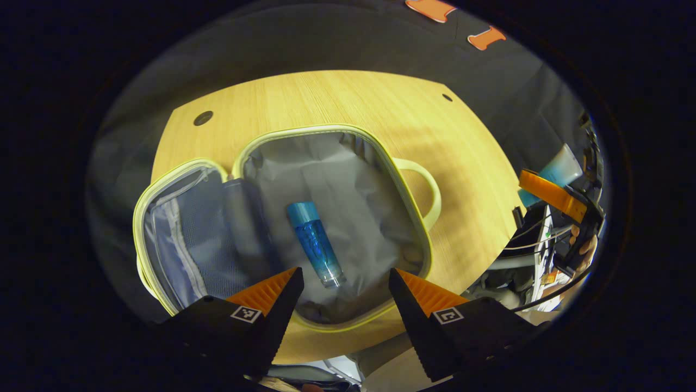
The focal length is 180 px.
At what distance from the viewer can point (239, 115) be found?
12.63 inches

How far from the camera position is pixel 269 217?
232mm

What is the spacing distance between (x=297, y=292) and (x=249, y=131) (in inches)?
13.97

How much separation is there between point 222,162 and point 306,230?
0.772ft

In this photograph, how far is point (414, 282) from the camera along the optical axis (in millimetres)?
118

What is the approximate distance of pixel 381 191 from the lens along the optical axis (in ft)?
0.866

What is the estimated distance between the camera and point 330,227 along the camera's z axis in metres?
0.246

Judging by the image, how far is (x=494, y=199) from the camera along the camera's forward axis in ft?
1.098

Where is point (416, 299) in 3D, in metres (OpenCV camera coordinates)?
(0.047, 0.077, 0.093)

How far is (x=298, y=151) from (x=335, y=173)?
7.2 centimetres

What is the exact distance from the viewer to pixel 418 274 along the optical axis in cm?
21.4

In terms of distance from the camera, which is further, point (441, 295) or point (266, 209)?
point (266, 209)

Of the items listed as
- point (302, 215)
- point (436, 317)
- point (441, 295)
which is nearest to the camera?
point (436, 317)

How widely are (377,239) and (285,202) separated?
0.489 feet

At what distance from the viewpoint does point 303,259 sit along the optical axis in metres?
0.221

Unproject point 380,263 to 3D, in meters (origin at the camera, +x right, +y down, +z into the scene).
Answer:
(0.050, 0.107, 0.237)
